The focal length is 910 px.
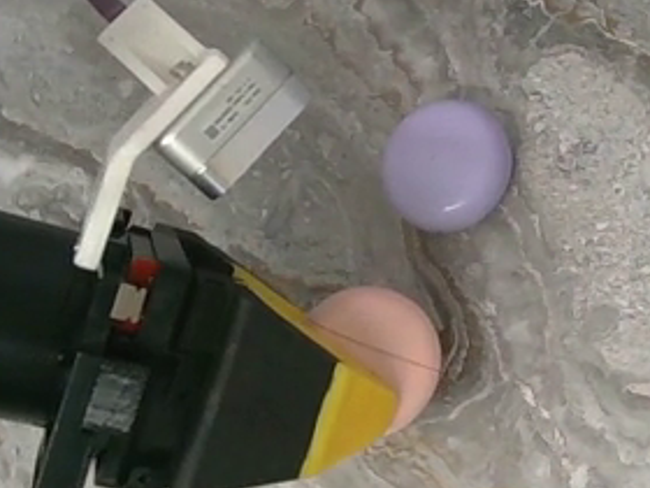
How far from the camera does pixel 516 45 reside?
1.117 feet

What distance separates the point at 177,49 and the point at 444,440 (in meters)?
0.160

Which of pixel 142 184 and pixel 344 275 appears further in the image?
pixel 142 184

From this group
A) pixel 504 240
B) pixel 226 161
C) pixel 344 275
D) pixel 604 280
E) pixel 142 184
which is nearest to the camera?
pixel 226 161

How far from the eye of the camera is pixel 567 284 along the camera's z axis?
307 millimetres

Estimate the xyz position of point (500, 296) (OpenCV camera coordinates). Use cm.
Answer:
(6.3, 1.8, 31.9)

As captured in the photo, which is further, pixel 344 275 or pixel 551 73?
pixel 344 275

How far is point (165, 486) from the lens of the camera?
259 mm

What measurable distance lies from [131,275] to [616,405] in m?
0.158

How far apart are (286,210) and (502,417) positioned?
0.417 ft

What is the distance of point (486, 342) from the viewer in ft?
1.042

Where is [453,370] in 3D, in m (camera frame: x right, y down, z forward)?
(0.046, 0.045, 0.322)

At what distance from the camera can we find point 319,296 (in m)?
0.359

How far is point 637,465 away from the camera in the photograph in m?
0.280

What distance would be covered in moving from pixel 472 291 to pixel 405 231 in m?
0.038

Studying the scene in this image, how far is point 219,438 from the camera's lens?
0.833 feet

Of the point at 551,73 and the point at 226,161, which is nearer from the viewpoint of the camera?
the point at 226,161

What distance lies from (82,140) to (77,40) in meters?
0.060

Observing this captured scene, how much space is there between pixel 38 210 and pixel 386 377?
0.246 m

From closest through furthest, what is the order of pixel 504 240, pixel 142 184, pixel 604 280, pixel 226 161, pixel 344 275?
1. pixel 226 161
2. pixel 604 280
3. pixel 504 240
4. pixel 344 275
5. pixel 142 184

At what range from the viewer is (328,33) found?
1.284ft

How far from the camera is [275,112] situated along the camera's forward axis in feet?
0.807

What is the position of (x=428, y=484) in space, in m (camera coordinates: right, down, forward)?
(0.036, 0.083, 0.316)
